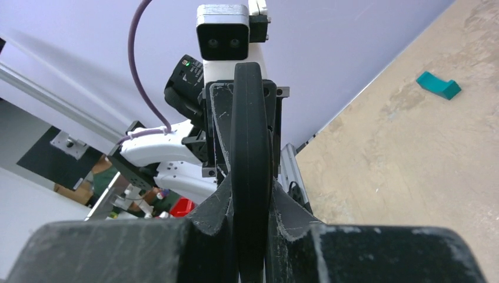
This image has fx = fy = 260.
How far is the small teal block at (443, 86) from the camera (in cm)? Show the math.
Real size ≈ 7.4 cm
Edge pixels: (420, 76), (457, 93)
Size in pixels = √((457 − 420)² + (93 − 76)²) = 41 px
Depth = focal length × real size / size in pixels = 260 × 7.4 / 41 = 46.9 cm
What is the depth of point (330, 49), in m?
0.668
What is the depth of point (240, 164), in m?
0.090
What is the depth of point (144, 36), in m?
0.694
